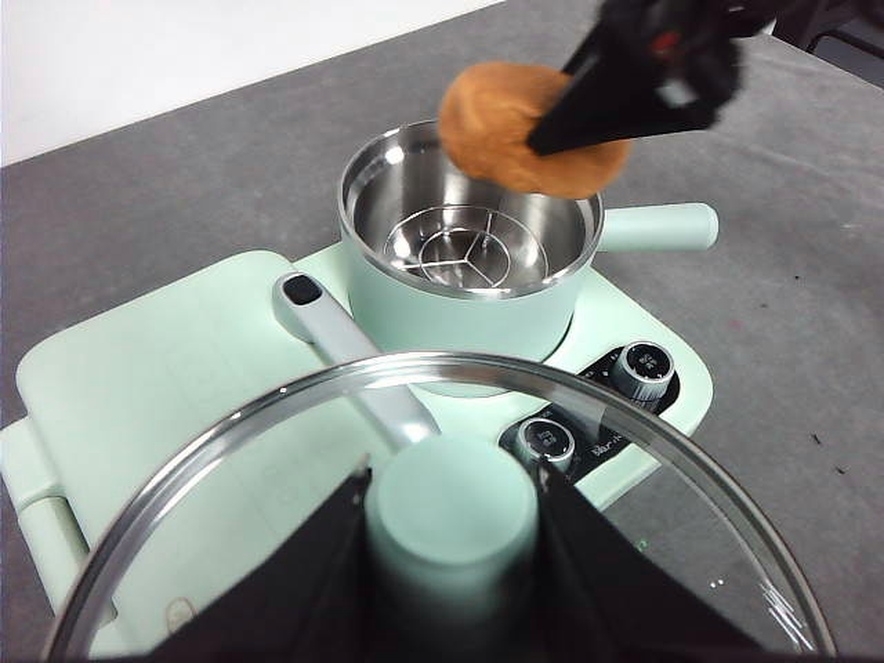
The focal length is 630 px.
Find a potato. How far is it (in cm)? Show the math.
Pixel: (514, 127)
Endpoints: (513, 189), (554, 69)
Size in the image = √((554 − 513)² + (189 − 69)²) = 127 px
Real size ≈ 6.1 cm
Distance = focal length × real size ÷ size in the image = 630 × 6.1 ÷ 127 = 30.3 cm
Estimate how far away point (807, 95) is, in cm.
74.1
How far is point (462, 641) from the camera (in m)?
0.095
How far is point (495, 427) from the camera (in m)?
0.365
